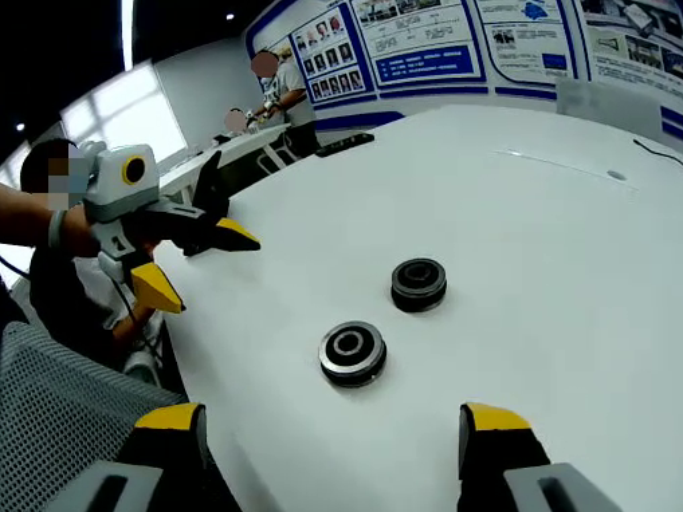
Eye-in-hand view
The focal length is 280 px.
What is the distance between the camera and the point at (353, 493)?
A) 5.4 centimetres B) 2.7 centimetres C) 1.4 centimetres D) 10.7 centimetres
D)
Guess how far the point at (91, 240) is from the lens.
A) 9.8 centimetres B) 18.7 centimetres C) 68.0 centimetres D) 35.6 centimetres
B)
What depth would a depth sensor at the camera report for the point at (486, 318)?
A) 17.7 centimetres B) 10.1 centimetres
A)
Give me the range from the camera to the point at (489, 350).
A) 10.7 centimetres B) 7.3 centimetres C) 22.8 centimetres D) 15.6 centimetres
D)
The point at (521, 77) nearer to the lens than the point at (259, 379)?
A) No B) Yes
A)
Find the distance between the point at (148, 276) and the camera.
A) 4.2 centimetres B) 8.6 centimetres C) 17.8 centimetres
C)
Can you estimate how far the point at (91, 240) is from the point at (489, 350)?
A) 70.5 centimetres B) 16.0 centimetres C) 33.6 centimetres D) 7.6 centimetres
C)
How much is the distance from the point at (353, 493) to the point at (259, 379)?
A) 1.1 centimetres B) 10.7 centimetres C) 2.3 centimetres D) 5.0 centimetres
B)
